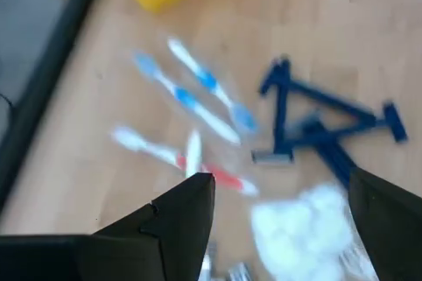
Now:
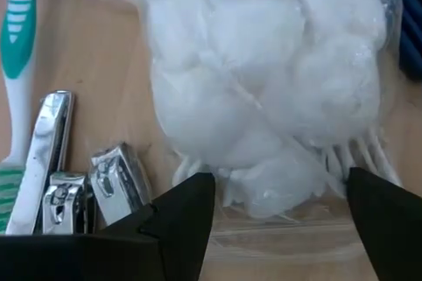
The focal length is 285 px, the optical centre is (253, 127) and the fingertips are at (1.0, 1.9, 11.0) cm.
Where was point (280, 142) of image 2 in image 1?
[317, 258]
